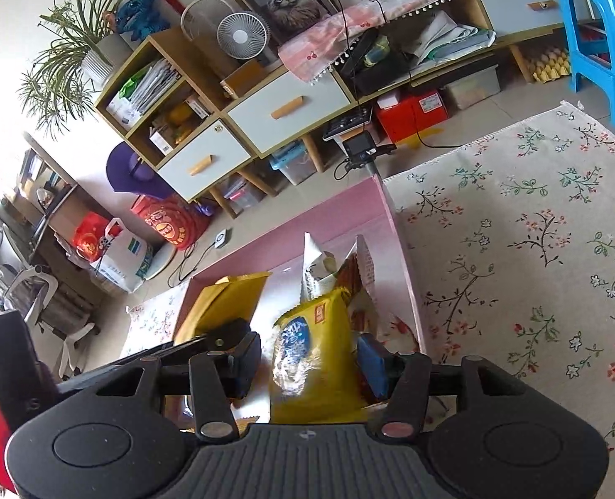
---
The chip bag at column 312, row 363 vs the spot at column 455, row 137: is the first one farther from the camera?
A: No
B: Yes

A: No

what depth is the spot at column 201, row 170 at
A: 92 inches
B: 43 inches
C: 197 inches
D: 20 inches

B: 43 inches

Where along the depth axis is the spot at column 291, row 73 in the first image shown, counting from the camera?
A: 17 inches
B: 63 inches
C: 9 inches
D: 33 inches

D: 33 inches

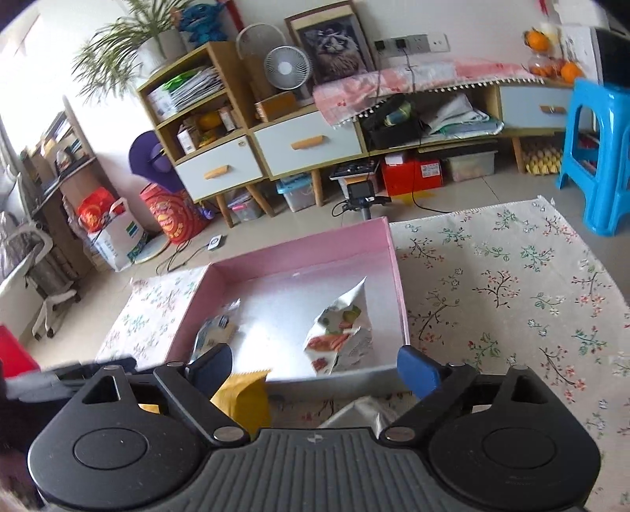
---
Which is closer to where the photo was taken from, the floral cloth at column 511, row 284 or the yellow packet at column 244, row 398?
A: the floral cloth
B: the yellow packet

B: the yellow packet

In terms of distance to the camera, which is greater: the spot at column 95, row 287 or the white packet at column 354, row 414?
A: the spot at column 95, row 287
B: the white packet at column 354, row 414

A: the spot at column 95, row 287

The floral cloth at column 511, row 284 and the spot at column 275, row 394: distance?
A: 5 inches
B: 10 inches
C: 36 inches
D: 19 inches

B: 10 inches

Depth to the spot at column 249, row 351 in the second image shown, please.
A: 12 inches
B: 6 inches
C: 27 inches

A: 12 inches

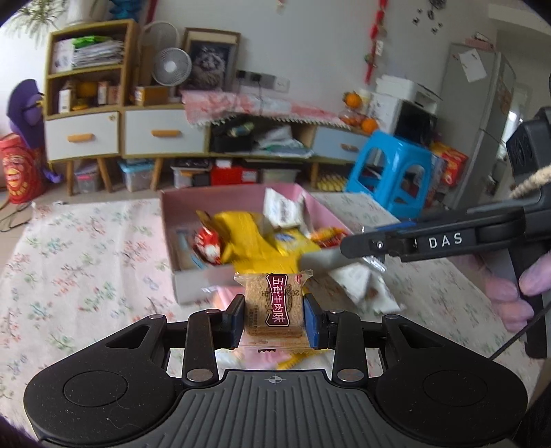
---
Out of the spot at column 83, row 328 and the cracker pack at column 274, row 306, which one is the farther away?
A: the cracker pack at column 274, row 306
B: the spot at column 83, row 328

B: the spot at column 83, row 328

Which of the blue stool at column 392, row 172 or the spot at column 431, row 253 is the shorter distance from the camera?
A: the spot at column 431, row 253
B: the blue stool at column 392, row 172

A: the spot at column 431, row 253

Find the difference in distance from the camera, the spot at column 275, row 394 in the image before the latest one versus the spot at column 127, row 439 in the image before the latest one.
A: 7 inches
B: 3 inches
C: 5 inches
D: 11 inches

A: 7 inches

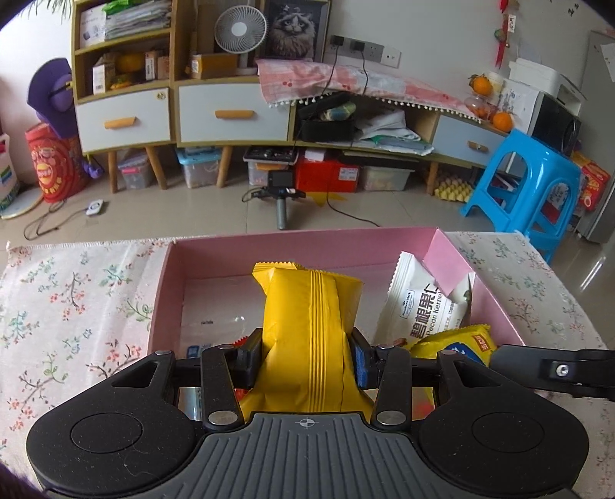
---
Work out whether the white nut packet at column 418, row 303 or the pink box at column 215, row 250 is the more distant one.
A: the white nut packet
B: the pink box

B: the pink box

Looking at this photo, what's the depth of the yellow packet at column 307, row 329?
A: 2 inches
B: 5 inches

B: 5 inches

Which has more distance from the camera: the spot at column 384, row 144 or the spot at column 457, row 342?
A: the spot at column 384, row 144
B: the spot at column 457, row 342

A: the spot at column 384, row 144

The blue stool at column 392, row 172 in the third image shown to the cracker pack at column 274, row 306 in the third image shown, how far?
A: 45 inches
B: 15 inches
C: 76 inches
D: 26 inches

A: 45 inches

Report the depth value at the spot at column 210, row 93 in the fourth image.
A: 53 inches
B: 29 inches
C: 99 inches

B: 29 inches

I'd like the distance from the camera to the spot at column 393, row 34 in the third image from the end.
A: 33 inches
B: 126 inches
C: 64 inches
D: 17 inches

A: 33 inches

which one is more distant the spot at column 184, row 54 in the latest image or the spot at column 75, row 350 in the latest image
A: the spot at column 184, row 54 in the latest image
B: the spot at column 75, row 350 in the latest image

A: the spot at column 184, row 54 in the latest image

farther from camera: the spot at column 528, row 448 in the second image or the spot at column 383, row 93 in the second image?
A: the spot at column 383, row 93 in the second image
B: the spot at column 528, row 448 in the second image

A: the spot at column 383, row 93 in the second image

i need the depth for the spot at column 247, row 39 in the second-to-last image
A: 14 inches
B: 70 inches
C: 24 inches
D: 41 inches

D: 41 inches

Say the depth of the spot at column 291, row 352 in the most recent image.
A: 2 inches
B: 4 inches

B: 4 inches

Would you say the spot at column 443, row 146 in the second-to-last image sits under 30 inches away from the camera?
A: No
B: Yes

A: No

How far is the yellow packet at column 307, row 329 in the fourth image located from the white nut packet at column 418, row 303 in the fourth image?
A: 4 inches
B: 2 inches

A: 4 inches

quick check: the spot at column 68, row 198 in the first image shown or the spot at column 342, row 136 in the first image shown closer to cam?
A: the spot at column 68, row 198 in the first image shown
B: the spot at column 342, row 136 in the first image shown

B: the spot at column 342, row 136 in the first image shown

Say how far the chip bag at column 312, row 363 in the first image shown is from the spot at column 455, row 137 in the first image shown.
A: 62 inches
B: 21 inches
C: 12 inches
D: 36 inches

D: 36 inches

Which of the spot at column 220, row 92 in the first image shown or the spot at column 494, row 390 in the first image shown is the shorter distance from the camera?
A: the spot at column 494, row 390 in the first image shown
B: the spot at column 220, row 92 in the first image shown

A: the spot at column 494, row 390 in the first image shown

